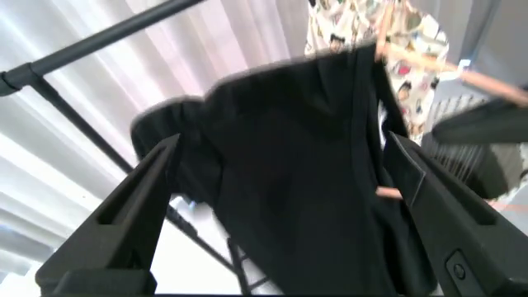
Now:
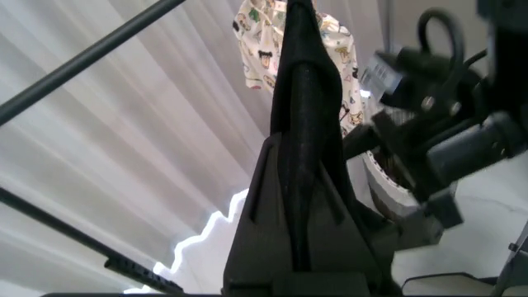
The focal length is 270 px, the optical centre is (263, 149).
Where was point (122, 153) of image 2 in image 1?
[171, 93]
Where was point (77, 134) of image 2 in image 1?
[135, 66]
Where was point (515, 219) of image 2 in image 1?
out of view
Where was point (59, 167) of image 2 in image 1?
[114, 91]
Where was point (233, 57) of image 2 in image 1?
[302, 24]
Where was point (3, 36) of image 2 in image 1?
out of view
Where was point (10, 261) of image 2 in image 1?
[61, 161]
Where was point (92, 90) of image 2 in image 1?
[158, 26]
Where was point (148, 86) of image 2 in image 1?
[211, 34]
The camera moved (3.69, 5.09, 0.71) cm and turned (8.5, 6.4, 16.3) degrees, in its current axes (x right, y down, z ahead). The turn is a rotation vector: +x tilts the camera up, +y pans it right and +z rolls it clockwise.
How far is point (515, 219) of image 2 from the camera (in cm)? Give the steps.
Same point in image 1: out of view, so can't triangulate
Depth ~ 101.3 cm
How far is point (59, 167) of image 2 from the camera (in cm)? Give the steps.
Same point in image 1: (114, 91)
Lens distortion: small
Without the rotation = (114, 91) rotated by (-8.5, -6.4, -16.3) degrees = (68, 180)
Shift in y = 180 - 167 = 13 px
Pixels from centre = 180 - 149 = 31 px
Depth = (focal length * move down - pixels from centre * move ahead) / shift = (270 * 5.09 - 31 * 0.71) / 13 = (1374.3 - 22.01) / 13 = 1352.29 / 13 = 104.0 cm
